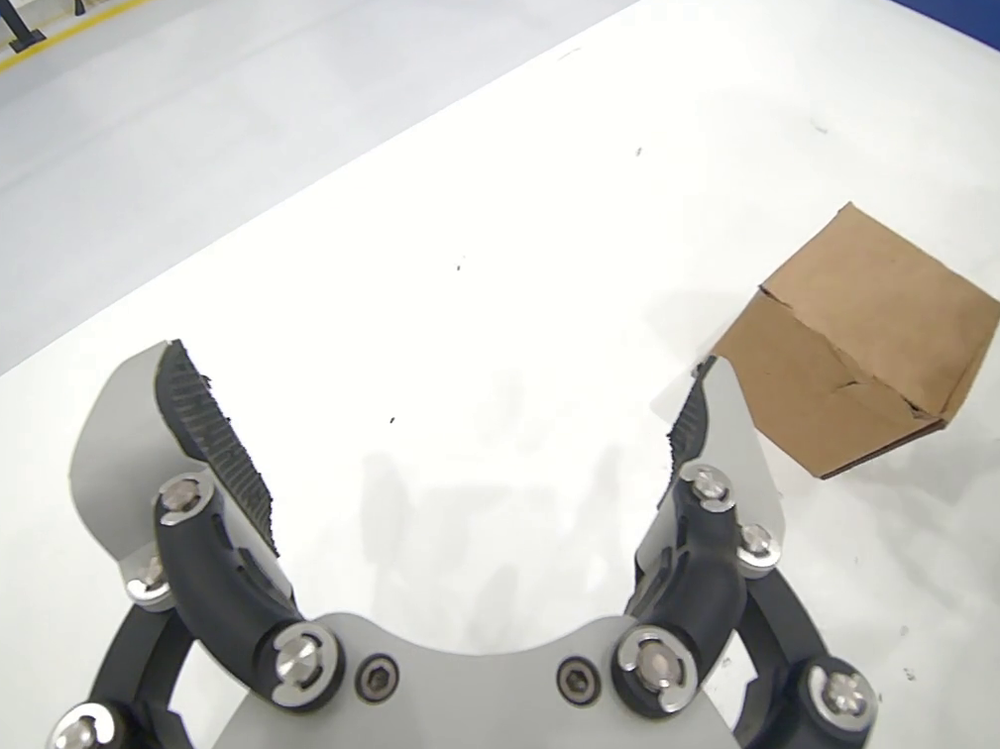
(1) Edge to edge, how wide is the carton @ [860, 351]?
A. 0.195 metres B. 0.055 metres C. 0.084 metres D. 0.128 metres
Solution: C
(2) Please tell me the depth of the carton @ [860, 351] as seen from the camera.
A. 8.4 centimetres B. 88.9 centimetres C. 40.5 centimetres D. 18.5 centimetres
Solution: D
